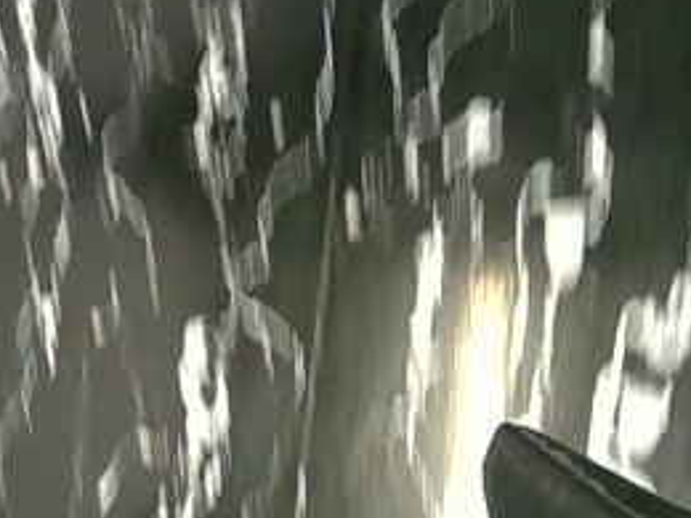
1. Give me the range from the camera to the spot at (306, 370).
Estimated at 40.3 cm.
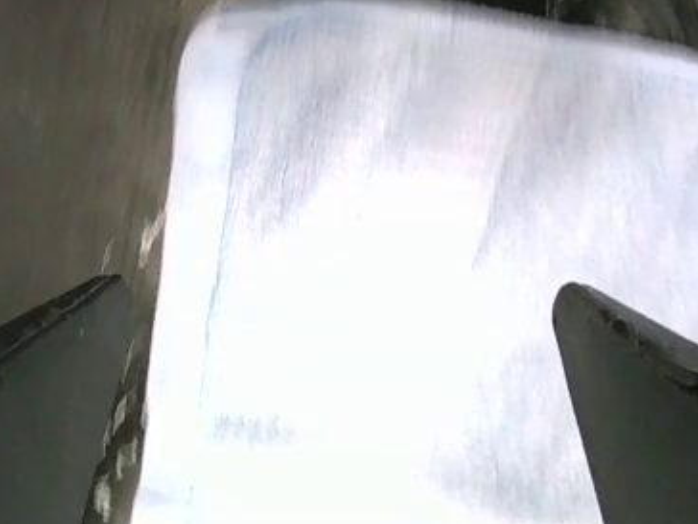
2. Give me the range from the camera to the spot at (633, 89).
Estimated at 17.5 cm.
